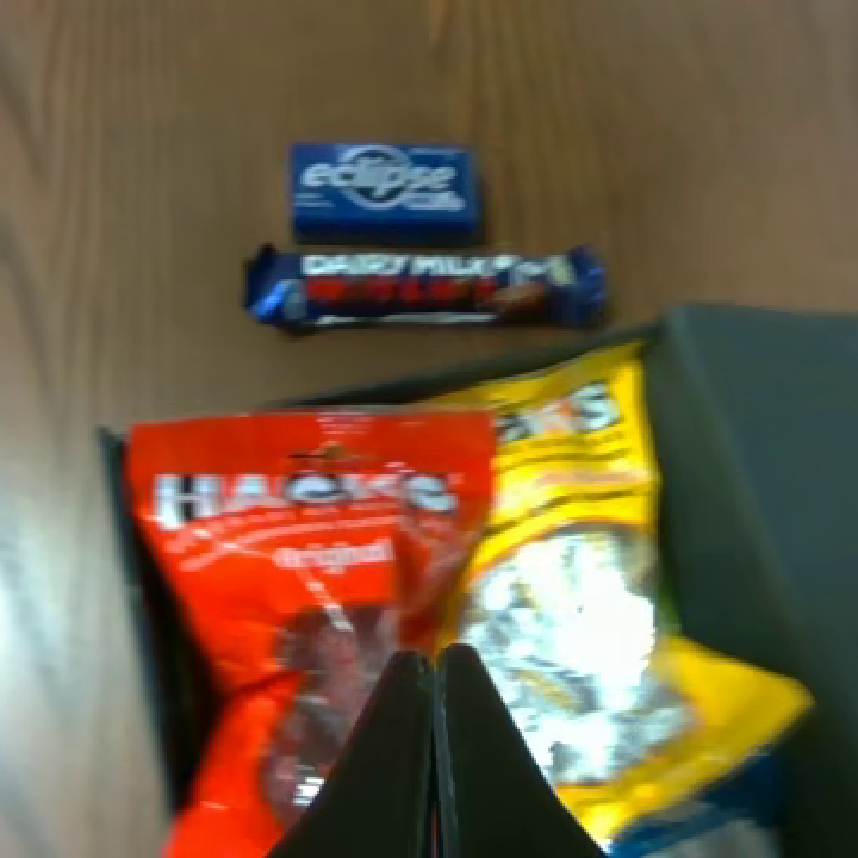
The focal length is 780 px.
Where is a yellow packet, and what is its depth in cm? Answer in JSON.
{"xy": [644, 713], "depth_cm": 23.0}
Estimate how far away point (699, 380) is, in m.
0.249
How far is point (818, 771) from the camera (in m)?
0.230
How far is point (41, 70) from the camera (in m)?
0.341
